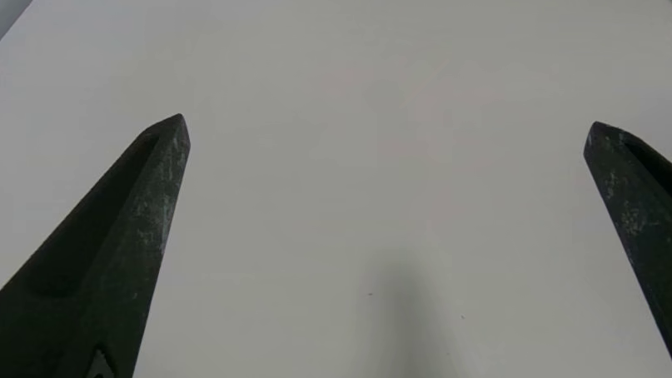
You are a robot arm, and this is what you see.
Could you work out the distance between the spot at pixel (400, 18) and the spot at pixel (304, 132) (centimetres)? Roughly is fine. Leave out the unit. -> 11
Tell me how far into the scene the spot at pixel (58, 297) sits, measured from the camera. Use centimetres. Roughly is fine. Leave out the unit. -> 7
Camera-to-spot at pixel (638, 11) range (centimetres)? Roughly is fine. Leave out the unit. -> 30
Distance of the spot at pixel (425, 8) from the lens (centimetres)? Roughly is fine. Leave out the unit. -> 32
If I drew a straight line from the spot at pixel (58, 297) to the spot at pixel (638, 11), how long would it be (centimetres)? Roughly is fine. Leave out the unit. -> 34
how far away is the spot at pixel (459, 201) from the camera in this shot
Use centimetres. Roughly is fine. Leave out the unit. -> 22
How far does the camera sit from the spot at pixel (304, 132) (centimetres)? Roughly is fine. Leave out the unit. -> 26
